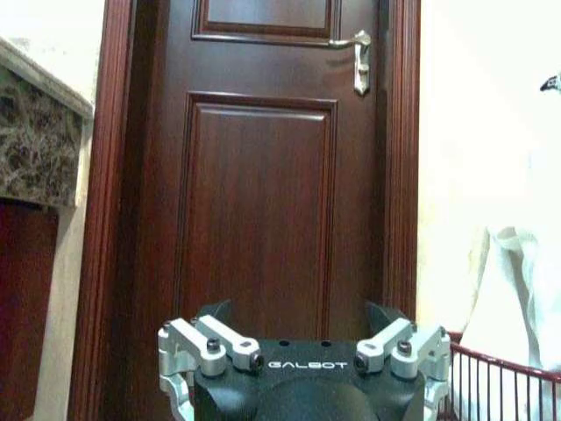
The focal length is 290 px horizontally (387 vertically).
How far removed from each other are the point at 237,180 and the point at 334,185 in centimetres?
28.1

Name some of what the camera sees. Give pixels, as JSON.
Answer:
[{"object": "towel", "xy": [514, 299]}]

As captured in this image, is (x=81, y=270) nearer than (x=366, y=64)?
Yes

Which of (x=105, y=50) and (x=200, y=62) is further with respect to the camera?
(x=200, y=62)

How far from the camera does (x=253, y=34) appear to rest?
86.7cm

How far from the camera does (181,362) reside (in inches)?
6.23

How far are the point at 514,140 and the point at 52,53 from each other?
48.04 inches

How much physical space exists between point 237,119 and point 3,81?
498 mm

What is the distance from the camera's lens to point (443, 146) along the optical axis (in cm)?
73.0

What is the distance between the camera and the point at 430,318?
27.26 inches

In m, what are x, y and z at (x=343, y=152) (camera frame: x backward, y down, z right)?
(-0.832, -0.133, 0.169)

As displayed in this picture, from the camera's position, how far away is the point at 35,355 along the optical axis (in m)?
0.699

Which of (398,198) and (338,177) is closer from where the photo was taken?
(398,198)

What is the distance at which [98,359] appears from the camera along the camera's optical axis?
27.33 inches

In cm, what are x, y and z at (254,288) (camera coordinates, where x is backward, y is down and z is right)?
(-81.4, 16.3, -8.7)

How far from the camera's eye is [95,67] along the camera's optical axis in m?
0.753

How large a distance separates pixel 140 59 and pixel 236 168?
351 millimetres

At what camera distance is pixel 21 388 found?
674mm
